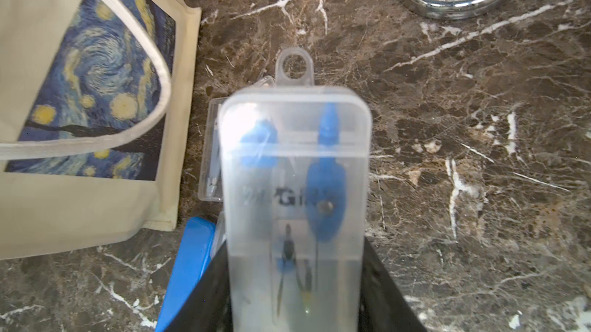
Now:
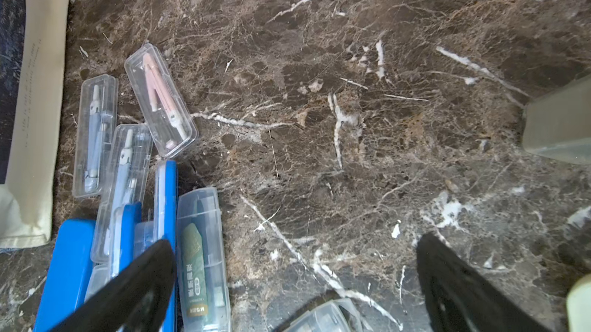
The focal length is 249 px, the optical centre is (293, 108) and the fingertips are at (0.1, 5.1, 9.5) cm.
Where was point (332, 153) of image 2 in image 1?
[445, 220]
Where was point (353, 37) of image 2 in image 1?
[480, 103]
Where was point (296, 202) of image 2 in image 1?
[402, 259]
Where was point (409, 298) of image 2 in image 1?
out of view
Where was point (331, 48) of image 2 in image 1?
[453, 110]
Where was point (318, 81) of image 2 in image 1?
[435, 142]
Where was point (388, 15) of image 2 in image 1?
[526, 86]
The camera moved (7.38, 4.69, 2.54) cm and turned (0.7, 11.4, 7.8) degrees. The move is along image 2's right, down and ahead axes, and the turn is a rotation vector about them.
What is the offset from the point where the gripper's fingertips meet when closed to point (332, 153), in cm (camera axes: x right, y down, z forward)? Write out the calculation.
In image 1: (445, 220)
Lens distortion: small
With the camera's turn undone = (445, 220) rotated by (-0.7, -11.4, -7.8) degrees = (396, 196)
Shift in x = 396 - 332 = 64 px
Pixels from centre = 396 - 293 = 103 px
Depth = (focal length * move right - pixels from centre * move ahead) / shift = (249 * 7.38 - 103 * 2.54) / 64 = (1837.62 - 261.62) / 64 = 1576 / 64 = 24.6 cm
Right of the camera ~ 3.8 cm
Down from the camera ~ 4.2 cm
From the fingertips = (right, down, depth) - fingertips = (3.8, 4.2, 24.6) - (0.1, 5.1, 9.5) = (3.7, -0.9, 15.1) cm
Would closing now pinch that exact spot? no
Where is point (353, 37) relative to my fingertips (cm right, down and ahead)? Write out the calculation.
In image 1: (480, 103)
Lens distortion: small
With the camera's turn undone = (480, 103) rotated by (-0.7, -11.4, -7.8) degrees = (410, 87)
Shift in x = 410 - 353 = 57 px
Pixels from centre = 410 - 293 = 117 px
Depth = (focal length * move right - pixels from centre * move ahead) / shift = (249 * 7.38 - 117 * 2.54) / 57 = (1837.62 - 297.18) / 57 = 1540.44 / 57 = 27.0 cm
Right of the camera ~ 6.5 cm
Down from the camera ~ -7.3 cm
From the fingertips = (right, down, depth) - fingertips = (6.5, -7.3, 27.0) - (0.1, 5.1, 9.5) = (6.4, -12.4, 17.5) cm
Would closing now pinch that exact spot? no
